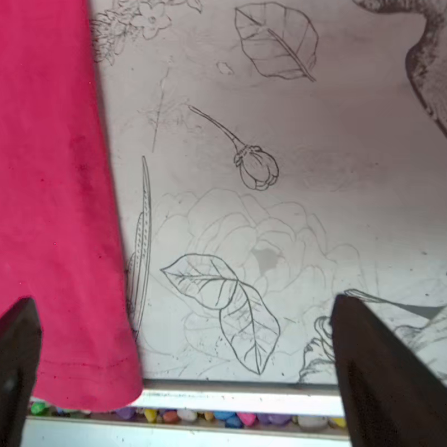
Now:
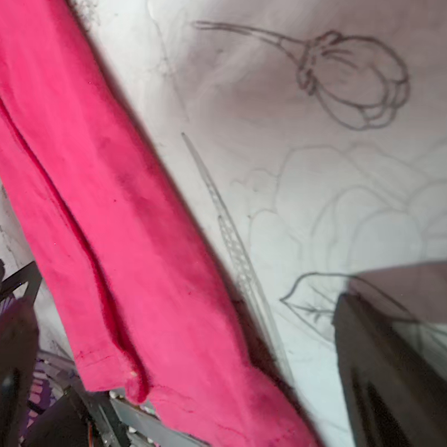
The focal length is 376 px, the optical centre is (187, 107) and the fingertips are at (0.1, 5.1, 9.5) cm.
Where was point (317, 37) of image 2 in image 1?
[251, 145]
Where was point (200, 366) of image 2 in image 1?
[63, 320]
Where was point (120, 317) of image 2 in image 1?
out of view
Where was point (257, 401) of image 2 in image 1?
[121, 333]
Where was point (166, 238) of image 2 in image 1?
[97, 217]
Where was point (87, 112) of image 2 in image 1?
[75, 112]
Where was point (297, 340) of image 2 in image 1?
[160, 296]
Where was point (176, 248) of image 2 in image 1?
[102, 225]
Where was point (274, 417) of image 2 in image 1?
[128, 346]
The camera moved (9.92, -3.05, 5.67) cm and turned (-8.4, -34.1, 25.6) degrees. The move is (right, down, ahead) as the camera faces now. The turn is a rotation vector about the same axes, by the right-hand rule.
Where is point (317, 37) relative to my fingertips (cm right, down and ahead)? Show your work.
In image 1: (251, 145)
Lens distortion: small
Corrected for the turn = (251, 145) rotated by (8.4, 34.1, -25.6) degrees = (539, -13)
Shift in x = 539 − 317 = 222 px
Pixels from centre = 539 − 187 = 352 px
Depth = (focal length × move right − pixels from centre × move ahead) / shift = (376 × 9.92 − 352 × 5.67) / 222 = (3729.92 − 1995.84) / 222 = 1734.08 / 222 = 7.8 cm
Right of the camera ≈ 2.7 cm
Down from the camera ≈ -1.3 cm
From the fingertips = (right, down, depth) − fingertips = (2.7, -1.3, 7.8) − (0.1, 5.1, 9.5) = (2.6, -6.4, -1.7) cm
Between the fingers? no
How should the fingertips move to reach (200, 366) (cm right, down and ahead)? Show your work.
In image 1: (63, 320)
Lens distortion: small
Corrected for the turn = (63, 320) rotated by (8.4, 34.1, -25.6) degrees = (380, 243)
Shift in x = 380 − 200 = 180 px
Pixels from centre = 380 − 187 = 193 px
Depth = (focal length × move right − pixels from centre × move ahead) / shift = (376 × 9.92 − 193 × 5.67) / 180 = (3729.92 − 1094.31) / 180 = 2635.61 / 180 = 14.6 cm
Right of the camera ≈ 0.5 cm
Down from the camera ≈ 9.4 cm
From the fingertips = (right, down, depth) − fingertips = (0.5, 9.4, 14.6) − (0.1, 5.1, 9.5) = (0.4, 4.3, 5.1) cm
Between the fingers? no
